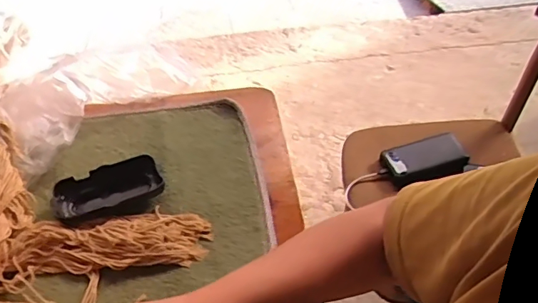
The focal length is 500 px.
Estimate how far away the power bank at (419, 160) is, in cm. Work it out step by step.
Edges: (383, 168), (462, 147)
Physical span ≈ 16.2 cm
Span in pixels = √((462 - 383)² + (168 - 147)²) = 82 px
Distance from the camera = focal length × physical span / span in pixels = 500 × 16.2 / 82 = 98.8 cm
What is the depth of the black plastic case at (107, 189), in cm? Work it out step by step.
Edges: (51, 207), (161, 177)
Physical span ≈ 12.3 cm
Span in pixels = √((161 - 51)² + (207 - 177)²) = 114 px
Distance from the camera = focal length × physical span / span in pixels = 500 × 12.3 / 114 = 53.9 cm
